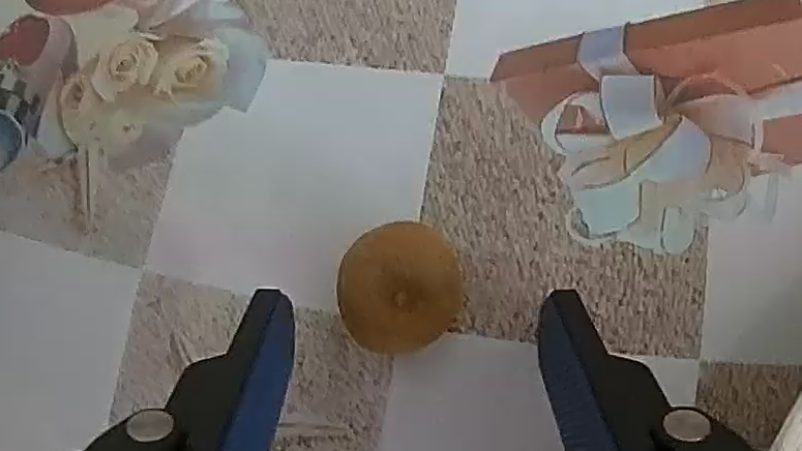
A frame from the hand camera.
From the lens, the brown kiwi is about 12 centimetres away.
